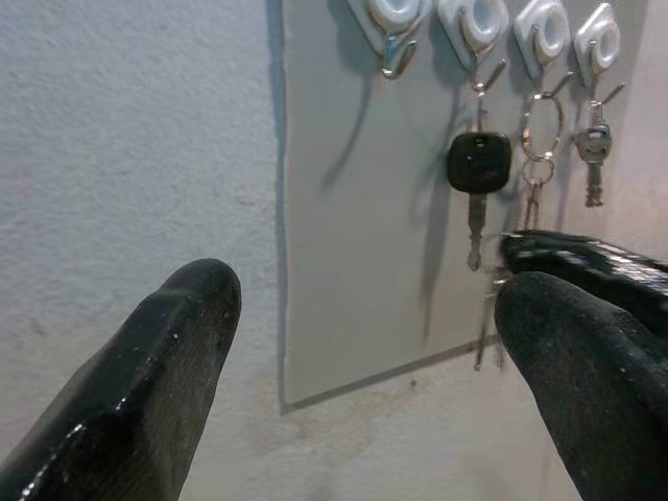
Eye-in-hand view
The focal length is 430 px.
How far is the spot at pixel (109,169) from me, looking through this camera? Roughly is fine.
about 16 centimeters

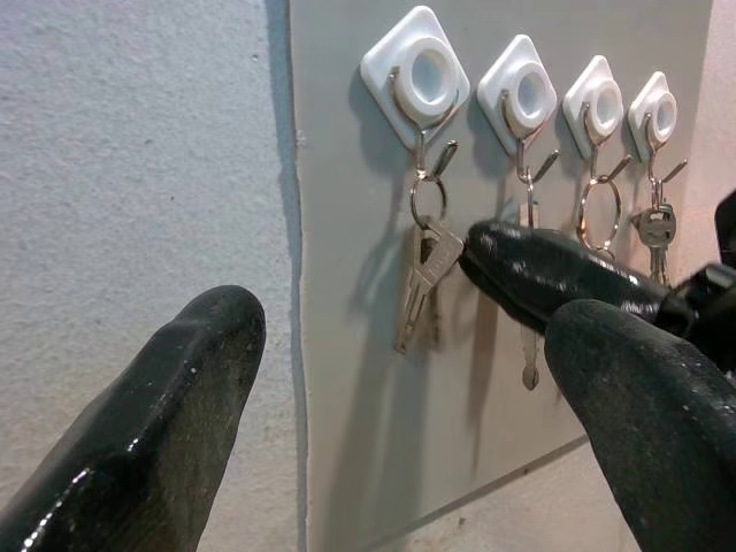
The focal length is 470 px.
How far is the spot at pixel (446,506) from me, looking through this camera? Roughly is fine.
about 25 centimeters

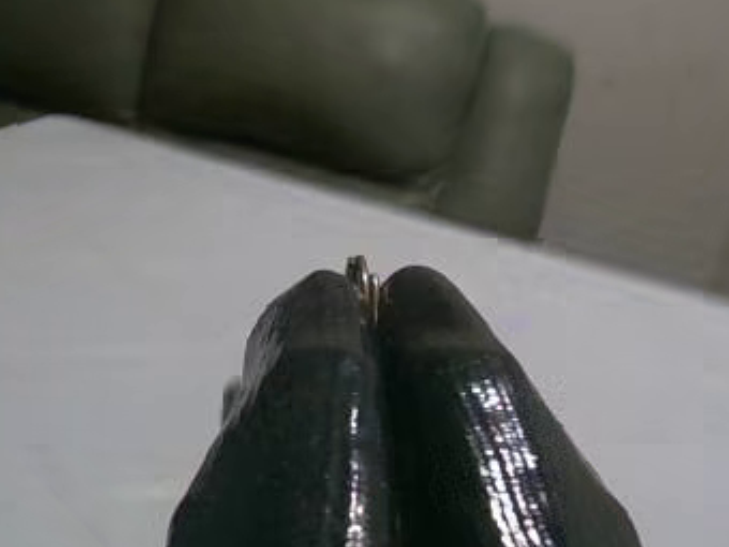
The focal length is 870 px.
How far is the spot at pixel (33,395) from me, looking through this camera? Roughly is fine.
about 36 centimeters

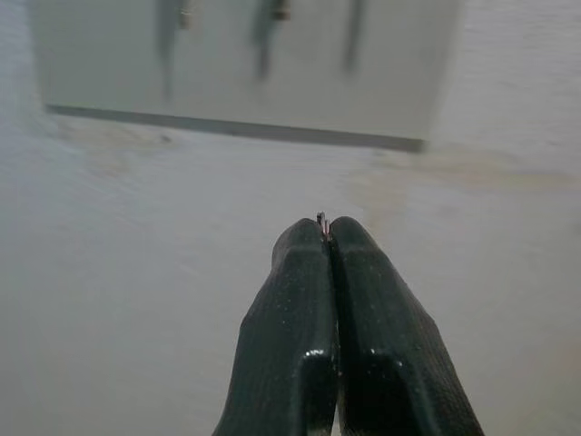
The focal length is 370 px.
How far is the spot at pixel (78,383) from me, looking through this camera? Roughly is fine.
about 41 centimeters

